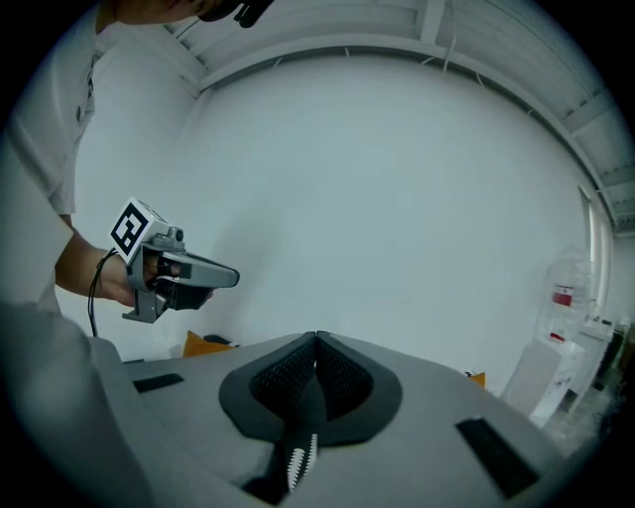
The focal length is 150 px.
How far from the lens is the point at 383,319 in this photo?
0.598 m

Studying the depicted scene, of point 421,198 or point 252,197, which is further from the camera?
point 252,197

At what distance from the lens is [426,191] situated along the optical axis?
562mm

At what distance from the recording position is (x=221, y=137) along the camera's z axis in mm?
764

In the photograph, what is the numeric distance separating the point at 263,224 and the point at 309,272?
0.322 metres

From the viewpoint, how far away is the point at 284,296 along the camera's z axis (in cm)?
67.4

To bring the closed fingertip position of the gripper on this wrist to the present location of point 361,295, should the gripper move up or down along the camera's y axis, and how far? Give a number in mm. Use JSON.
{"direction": "down", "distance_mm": 111}

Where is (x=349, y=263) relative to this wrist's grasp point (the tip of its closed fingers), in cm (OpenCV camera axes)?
(13.9, -2.4, 51.9)

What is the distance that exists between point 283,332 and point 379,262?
553mm

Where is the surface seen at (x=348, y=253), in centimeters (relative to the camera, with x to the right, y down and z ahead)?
(12.8, -1.4, 62.7)

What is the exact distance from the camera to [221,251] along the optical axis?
730 mm

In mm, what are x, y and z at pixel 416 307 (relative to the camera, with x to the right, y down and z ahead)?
(428, 221, 573)

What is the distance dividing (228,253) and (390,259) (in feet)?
2.589

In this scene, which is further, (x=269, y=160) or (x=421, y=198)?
(x=269, y=160)

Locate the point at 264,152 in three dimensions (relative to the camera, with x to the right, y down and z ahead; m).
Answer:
(-0.300, -0.578, 0.705)

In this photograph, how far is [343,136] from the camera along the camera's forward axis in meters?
0.629

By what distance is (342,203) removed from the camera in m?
0.632

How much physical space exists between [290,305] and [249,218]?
1.550 ft

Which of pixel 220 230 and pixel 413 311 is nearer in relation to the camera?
pixel 413 311

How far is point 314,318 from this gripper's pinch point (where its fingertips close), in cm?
58.9

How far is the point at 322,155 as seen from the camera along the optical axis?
649mm

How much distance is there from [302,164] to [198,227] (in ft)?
2.316

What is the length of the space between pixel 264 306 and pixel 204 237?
0.535 m

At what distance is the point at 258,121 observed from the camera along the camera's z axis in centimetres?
72.0

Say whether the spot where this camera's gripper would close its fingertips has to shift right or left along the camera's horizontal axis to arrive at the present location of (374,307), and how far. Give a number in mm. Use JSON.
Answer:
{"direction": "right", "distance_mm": 247}
